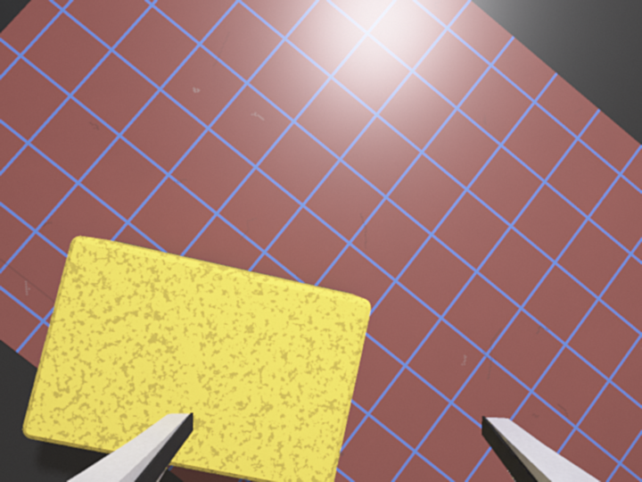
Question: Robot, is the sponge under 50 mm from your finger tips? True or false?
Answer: False.

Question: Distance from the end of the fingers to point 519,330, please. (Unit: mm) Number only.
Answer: 122

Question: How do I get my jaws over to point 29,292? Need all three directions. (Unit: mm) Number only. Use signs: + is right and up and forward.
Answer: (-123, +24, +69)

